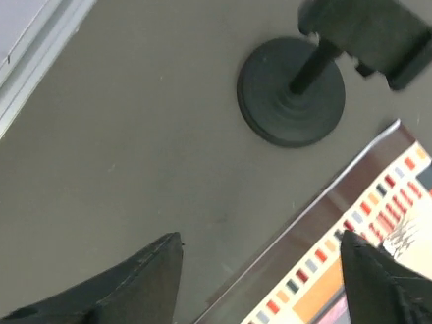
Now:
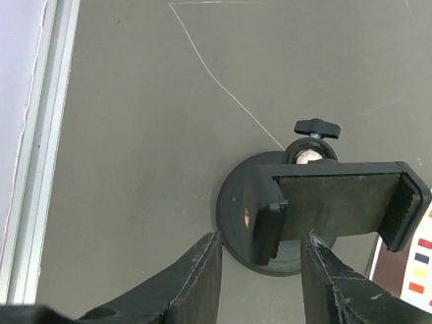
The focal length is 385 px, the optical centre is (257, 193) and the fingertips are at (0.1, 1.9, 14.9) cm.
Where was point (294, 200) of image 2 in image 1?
out of view
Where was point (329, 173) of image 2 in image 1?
out of view
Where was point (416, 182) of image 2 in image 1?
out of view
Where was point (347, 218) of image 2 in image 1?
[374, 44]
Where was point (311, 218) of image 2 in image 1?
[355, 23]
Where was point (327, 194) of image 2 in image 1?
[375, 10]
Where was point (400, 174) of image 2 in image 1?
[429, 27]
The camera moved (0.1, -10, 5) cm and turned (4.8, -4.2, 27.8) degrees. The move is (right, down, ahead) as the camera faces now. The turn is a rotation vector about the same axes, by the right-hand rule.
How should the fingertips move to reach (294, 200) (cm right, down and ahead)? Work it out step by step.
Match in image 1: out of view, so can't triangulate
Estimated depth ≈ 14.9 cm
Right of the camera = (x − centre x) × depth ÷ focal length = (294 − 257) × 14.9 ÷ 385 = 1.4 cm
Down from the camera = (y − centre y) × depth ÷ focal length = (200 − 193) × 14.9 ÷ 385 = 0.3 cm
From the fingertips = (right, down, depth) − fingertips = (1.4, 0.3, 14.9) − (0.1, 1.9, 14.9) = (1.3, -1.6, 0.0) cm
Is that point where the fingertips would close? maybe
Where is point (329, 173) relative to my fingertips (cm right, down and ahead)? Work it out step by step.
Match in image 1: out of view, so can't triangulate
Estimated depth ≈ 15.0 cm
Right of the camera = (x − centre x) × depth ÷ focal length = (329 − 257) × 15.0 ÷ 385 = 2.8 cm
Down from the camera = (y − centre y) × depth ÷ focal length = (173 − 193) × 15.0 ÷ 385 = -0.8 cm
From the fingertips = (right, down, depth) − fingertips = (2.8, -0.8, 15.0) − (0.1, 1.9, 14.9) = (2.7, -2.7, 0.1) cm
Is that point where the fingertips would close? no
